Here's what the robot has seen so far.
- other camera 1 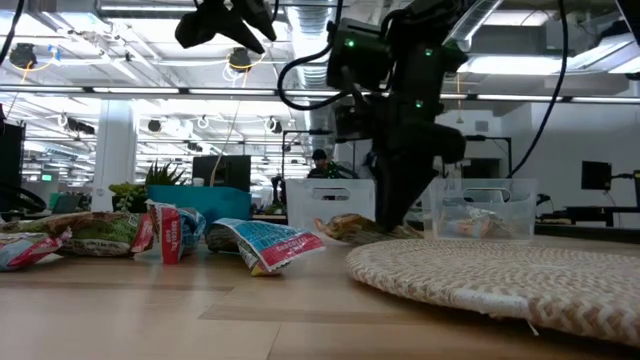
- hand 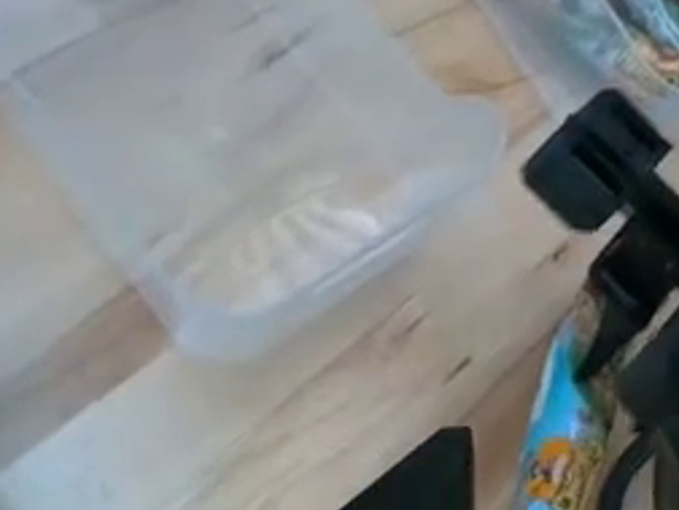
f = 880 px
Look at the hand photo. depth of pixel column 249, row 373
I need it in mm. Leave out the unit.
354

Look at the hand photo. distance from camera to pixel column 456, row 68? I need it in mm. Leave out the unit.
430

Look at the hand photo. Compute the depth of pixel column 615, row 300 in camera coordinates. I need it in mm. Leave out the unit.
293

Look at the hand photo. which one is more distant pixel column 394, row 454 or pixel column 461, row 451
pixel column 394, row 454

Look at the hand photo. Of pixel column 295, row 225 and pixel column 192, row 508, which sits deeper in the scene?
pixel column 295, row 225

